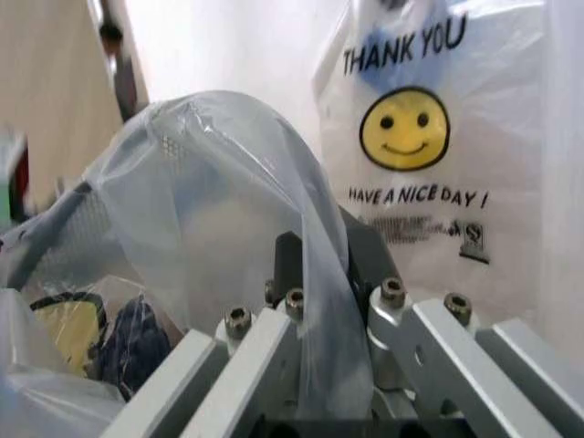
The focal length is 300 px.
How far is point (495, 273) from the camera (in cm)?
37.3
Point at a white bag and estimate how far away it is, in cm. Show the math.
Pixel: (429, 86)
Opposite edges: (323, 158), (540, 160)
Apparent span = √((540 - 323)² + (160 - 158)²) = 217 px
Actual span ≈ 28.9 cm
Distance from the camera = focal length · actual span / apparent span = 300 · 28.9 / 217 = 40.0 cm
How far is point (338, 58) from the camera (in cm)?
43.9
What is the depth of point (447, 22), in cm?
32.1
